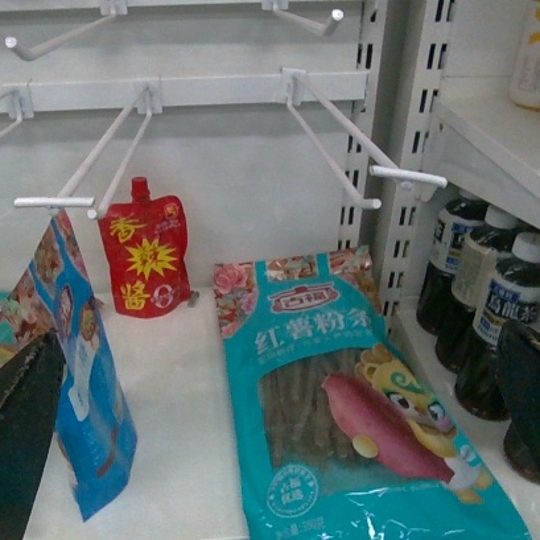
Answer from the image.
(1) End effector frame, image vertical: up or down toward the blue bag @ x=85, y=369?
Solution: down
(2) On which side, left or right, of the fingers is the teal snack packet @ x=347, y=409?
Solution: right
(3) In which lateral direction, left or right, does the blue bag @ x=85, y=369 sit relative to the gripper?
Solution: left
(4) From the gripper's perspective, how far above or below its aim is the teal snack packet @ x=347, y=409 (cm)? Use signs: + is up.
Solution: -28.6
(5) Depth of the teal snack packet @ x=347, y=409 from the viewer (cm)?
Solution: 45.1
